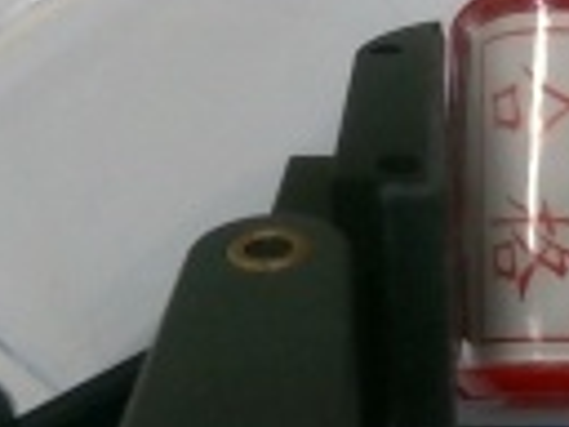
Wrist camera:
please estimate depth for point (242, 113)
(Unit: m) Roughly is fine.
0.26
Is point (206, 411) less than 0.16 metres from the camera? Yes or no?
yes
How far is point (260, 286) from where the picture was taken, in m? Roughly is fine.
0.08
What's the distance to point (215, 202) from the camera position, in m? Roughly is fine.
0.25
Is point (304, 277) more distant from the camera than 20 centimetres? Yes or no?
no
